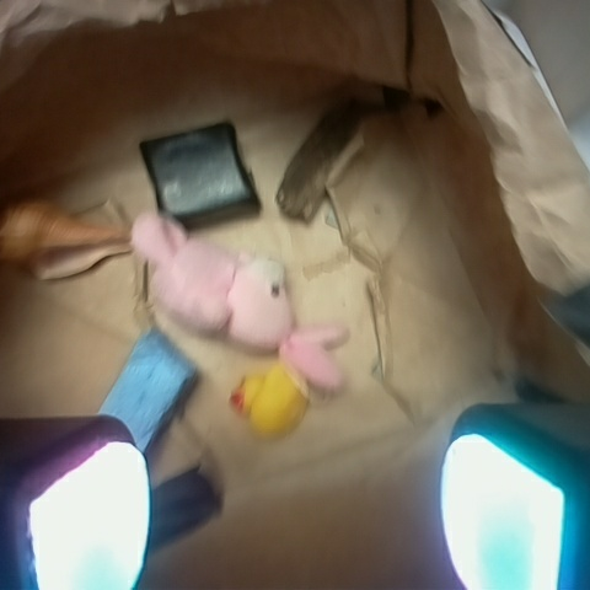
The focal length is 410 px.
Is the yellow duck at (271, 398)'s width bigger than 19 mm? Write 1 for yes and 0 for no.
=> 1
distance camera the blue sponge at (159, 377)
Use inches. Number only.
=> 6.9
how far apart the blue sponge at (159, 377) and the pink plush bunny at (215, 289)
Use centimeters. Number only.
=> 4.6
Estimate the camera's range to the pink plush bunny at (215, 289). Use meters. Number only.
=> 0.173
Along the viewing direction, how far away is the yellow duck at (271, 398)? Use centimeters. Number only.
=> 18.2
